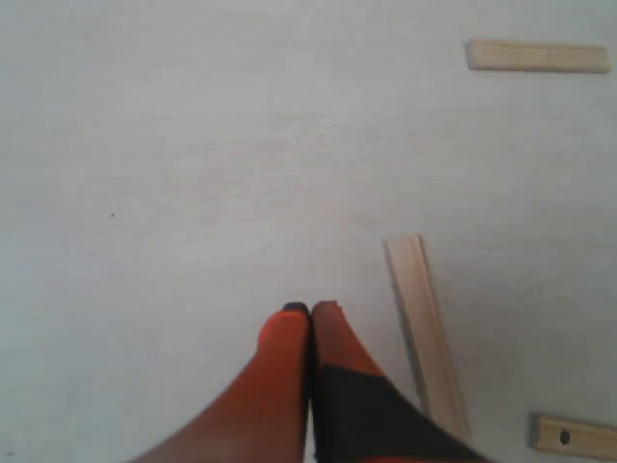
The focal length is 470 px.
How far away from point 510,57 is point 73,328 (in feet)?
0.959

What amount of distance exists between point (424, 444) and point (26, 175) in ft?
0.678

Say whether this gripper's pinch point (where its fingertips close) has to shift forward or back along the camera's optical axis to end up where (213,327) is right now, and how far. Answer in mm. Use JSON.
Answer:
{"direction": "forward", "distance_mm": 104}

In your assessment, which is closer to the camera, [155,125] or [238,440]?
[238,440]

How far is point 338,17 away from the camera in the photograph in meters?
0.276

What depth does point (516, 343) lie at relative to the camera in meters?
0.275

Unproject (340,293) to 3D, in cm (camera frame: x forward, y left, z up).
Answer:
(24.6, -1.8, -4.3)

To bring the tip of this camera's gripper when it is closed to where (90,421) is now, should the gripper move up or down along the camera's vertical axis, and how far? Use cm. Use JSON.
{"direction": "down", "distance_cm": 5.7}

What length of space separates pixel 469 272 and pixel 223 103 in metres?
0.166

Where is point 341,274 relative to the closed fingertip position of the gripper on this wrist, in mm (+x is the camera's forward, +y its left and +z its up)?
(129, -17, -2)

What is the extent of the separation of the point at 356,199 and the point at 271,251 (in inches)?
2.21

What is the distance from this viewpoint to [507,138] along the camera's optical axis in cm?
30.0

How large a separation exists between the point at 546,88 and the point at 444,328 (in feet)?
0.577

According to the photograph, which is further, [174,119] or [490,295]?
[490,295]

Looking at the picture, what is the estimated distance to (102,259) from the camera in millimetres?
213

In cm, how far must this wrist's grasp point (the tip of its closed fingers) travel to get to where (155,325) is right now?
12.1

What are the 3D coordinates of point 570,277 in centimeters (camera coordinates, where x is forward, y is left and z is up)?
(29.6, -16.3, -4.2)

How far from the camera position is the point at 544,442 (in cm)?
25.5

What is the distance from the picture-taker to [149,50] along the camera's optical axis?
237 millimetres

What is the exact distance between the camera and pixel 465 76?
0.298 m

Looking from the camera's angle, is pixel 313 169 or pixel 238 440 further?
pixel 313 169

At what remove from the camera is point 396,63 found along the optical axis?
28.3cm

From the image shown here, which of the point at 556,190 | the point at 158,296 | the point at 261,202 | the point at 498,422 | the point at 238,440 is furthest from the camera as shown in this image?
the point at 556,190

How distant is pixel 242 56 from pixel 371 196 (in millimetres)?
102

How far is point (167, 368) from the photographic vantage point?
21.4 centimetres

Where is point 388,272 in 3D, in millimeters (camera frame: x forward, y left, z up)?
(257, -44, -34)

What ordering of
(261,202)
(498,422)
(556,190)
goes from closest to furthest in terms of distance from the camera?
(261,202)
(498,422)
(556,190)
